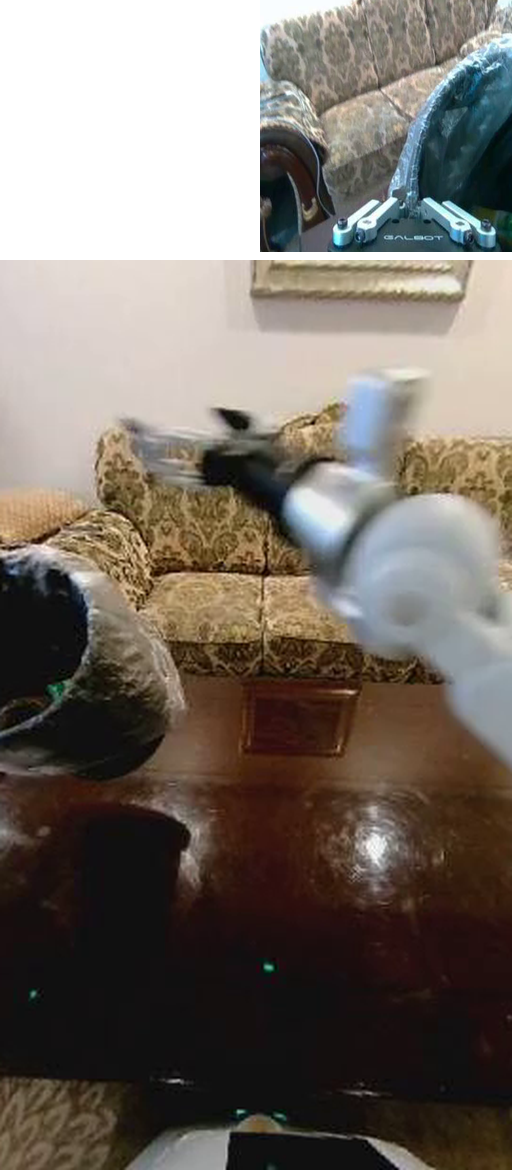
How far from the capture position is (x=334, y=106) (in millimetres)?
1636

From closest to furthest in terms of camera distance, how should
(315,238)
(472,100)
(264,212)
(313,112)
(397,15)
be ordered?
(472,100)
(315,238)
(264,212)
(313,112)
(397,15)

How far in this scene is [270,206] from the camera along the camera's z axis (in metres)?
1.159

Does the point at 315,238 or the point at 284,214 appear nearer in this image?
the point at 315,238

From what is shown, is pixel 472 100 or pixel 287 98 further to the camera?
pixel 287 98

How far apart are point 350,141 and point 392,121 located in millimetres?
265

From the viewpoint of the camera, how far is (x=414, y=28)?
1.765 metres

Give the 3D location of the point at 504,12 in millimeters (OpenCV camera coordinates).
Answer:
(1059, -760, 1856)

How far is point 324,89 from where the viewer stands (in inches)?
63.10

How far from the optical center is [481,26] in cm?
193.4

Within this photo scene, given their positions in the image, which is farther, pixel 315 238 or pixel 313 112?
pixel 313 112

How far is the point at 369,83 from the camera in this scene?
1.702 m

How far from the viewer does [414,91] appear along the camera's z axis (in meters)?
1.498

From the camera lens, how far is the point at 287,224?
1.497 m

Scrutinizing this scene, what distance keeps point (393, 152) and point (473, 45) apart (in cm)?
103.9

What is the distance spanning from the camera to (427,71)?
1760 mm

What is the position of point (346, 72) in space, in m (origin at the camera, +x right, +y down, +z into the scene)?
(-0.299, -0.304, 1.640)

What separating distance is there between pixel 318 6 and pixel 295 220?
1.263 meters

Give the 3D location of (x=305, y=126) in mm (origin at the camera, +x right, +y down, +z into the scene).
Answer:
(-438, 2, 1181)

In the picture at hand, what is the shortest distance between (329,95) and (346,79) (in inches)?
6.05

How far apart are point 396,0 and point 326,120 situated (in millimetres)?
896

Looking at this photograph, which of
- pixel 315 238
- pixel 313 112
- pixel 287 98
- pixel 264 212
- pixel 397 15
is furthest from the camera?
pixel 397 15

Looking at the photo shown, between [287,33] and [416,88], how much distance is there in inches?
36.82
